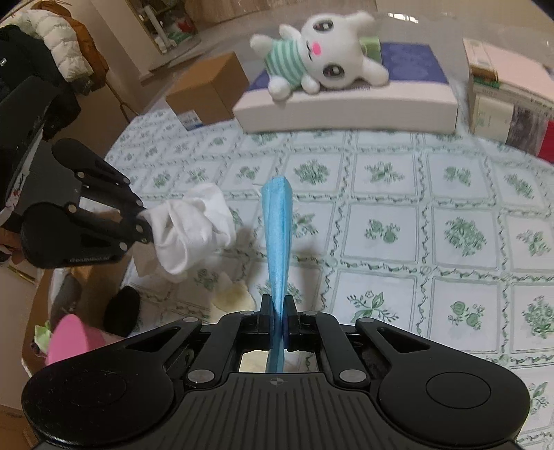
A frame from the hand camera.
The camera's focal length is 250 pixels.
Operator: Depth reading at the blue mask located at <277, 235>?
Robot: 148 millimeters
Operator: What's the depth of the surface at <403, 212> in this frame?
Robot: 267 millimeters
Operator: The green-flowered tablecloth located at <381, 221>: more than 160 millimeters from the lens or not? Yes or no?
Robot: yes
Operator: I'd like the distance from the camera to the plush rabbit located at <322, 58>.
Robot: 287 millimeters
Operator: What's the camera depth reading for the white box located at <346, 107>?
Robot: 328 millimeters
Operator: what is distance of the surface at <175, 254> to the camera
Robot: 196 millimeters
